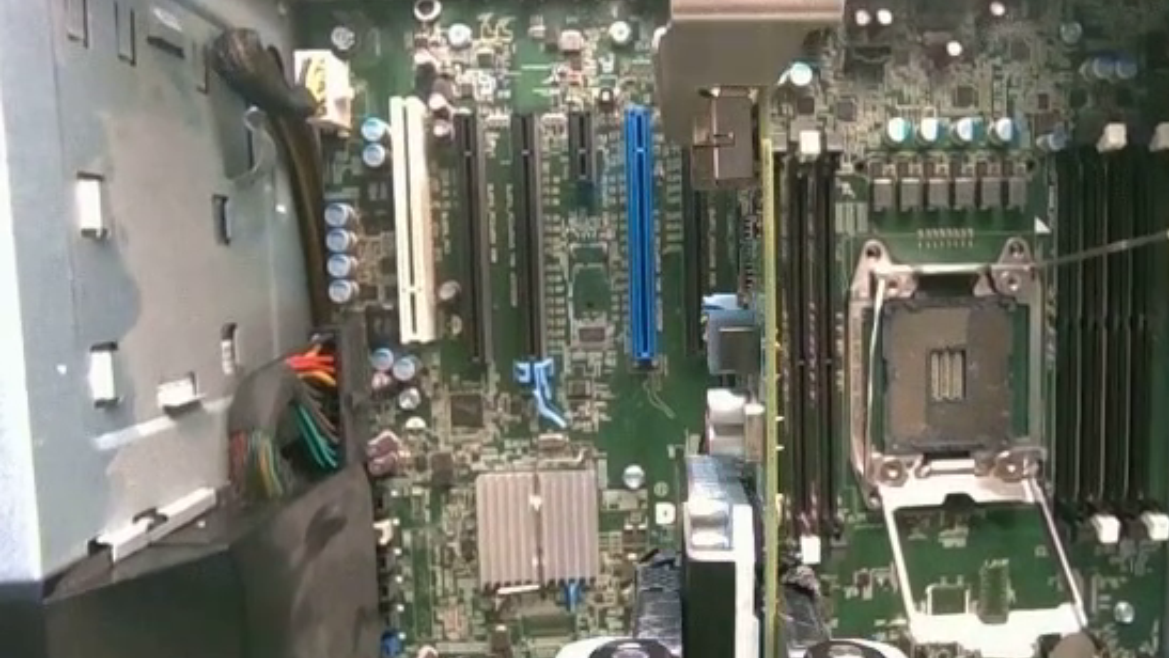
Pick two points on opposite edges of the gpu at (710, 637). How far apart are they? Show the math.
Actual span ≈ 1.2 cm
Edges: (681, 638), (758, 636)
Apparent span = √((758 − 681)² + (638 − 636)²) = 77 px
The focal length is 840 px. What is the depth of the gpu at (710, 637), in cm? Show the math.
Distance from the camera = focal length × actual span / apparent span = 840 × 1.2 / 77 = 13.1 cm
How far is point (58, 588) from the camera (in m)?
0.170
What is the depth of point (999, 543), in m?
0.331
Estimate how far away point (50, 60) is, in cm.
17.6
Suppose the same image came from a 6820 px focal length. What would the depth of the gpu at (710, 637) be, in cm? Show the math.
Distance from the camera = focal length × actual span / apparent span = 6820 × 1.2 / 77 = 106.3 cm
